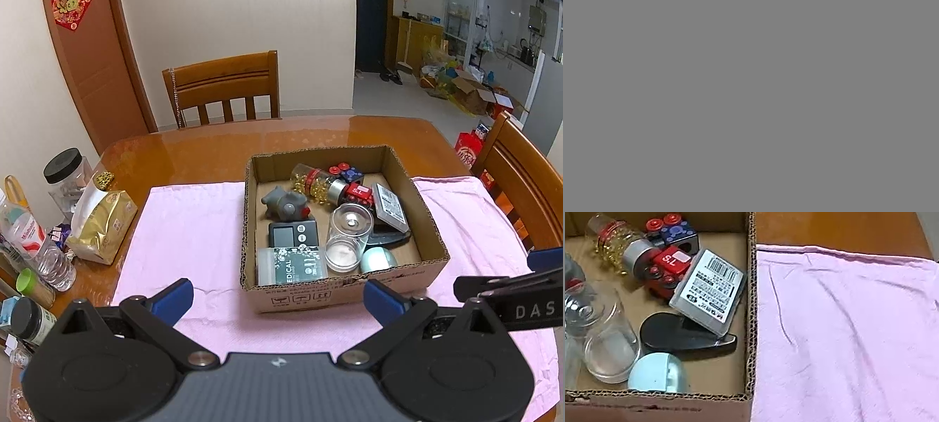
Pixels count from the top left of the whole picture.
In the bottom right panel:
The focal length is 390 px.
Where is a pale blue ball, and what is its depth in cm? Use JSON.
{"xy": [656, 372], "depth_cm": 31.4}
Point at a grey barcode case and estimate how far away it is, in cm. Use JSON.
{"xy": [712, 289], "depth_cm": 34.3}
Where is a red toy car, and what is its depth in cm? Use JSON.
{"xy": [668, 268], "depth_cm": 36.5}
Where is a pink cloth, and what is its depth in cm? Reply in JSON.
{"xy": [847, 333], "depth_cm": 36.6}
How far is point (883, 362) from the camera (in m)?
0.344
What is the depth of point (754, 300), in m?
0.298
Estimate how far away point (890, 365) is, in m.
0.343
